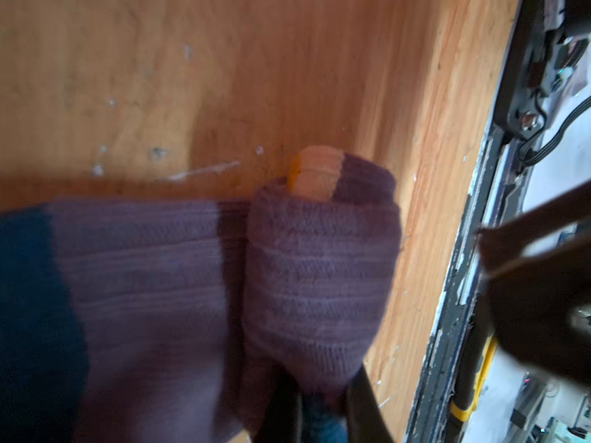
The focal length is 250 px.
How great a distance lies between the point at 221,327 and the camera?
0.084 metres

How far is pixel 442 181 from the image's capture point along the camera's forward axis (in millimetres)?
148

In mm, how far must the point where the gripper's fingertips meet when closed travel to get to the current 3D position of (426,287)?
111

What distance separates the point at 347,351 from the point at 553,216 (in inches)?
3.31

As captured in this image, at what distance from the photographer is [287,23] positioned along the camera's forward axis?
0.258 ft

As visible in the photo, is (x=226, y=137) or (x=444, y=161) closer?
(x=226, y=137)

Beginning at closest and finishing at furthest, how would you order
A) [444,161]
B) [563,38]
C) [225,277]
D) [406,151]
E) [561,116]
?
[225,277] < [406,151] < [444,161] < [563,38] < [561,116]

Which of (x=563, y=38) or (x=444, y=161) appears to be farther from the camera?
(x=563, y=38)

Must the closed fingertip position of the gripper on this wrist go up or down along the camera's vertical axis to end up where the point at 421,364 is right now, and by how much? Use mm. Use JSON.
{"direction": "down", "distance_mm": 60}

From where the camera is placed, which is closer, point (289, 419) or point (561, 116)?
point (289, 419)

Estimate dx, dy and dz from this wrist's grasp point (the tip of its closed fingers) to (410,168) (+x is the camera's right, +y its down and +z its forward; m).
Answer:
(0.054, -0.075, 0.033)

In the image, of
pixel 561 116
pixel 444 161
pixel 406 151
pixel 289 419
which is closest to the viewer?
pixel 289 419

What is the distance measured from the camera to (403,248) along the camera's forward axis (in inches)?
5.62

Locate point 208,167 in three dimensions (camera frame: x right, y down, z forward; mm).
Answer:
(-26, -16, 78)

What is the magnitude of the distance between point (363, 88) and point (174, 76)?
7.0cm

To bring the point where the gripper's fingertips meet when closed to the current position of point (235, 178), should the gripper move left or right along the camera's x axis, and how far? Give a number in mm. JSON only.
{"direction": "left", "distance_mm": 27}

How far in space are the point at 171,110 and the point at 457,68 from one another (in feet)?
0.485

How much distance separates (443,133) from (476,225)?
0.345ft

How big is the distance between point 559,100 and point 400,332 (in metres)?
0.278

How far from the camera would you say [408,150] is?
124 mm

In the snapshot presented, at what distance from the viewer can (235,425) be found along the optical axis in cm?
9.6

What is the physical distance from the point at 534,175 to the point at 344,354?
1.003ft

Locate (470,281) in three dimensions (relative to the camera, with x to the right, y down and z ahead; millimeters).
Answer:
(164, 53, 219)

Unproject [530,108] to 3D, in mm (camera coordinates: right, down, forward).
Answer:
(188, -84, 178)

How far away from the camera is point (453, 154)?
5.80 inches

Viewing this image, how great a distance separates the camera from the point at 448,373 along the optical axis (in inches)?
9.45

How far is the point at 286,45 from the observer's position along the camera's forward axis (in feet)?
0.264
